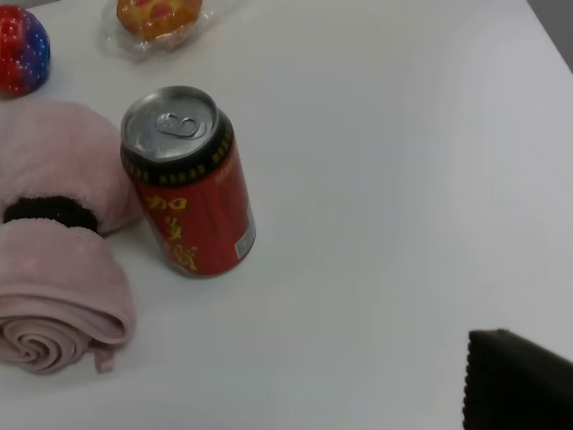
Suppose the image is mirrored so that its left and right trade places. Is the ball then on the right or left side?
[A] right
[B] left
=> A
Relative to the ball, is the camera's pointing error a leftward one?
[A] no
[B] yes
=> A
